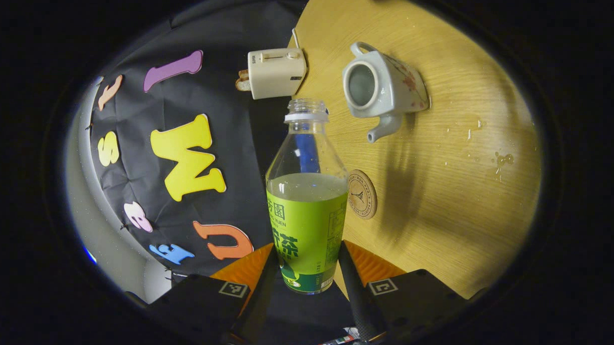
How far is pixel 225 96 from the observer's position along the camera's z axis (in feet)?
1.535

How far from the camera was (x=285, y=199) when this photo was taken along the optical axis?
94 millimetres

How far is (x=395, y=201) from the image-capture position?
0.645 feet

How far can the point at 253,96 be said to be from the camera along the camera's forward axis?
443mm

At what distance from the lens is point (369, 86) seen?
0.122m

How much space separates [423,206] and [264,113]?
56.2cm

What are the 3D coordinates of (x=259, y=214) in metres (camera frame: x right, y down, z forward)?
(-0.201, 0.202, 0.640)

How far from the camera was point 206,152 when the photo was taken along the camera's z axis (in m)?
0.520

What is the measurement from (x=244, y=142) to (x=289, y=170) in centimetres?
50.9

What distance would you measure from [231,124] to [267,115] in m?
0.139

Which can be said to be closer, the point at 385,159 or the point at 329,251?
the point at 329,251

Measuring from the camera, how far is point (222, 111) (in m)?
0.484

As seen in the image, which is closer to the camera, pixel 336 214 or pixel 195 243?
pixel 336 214

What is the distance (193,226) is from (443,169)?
90.8cm

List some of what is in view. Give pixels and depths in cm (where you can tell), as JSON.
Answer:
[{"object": "wooden counter", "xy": [461, 195]}, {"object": "water bottle", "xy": [306, 195]}, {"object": "coaster", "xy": [362, 193], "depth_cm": 27.7}, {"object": "teapot", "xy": [384, 90]}, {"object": "white toaster", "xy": [276, 72], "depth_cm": 31.8}]

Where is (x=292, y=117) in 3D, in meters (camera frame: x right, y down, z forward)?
(-0.009, -0.040, 0.098)

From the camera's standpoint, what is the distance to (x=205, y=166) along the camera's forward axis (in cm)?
53.5

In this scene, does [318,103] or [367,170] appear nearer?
[318,103]
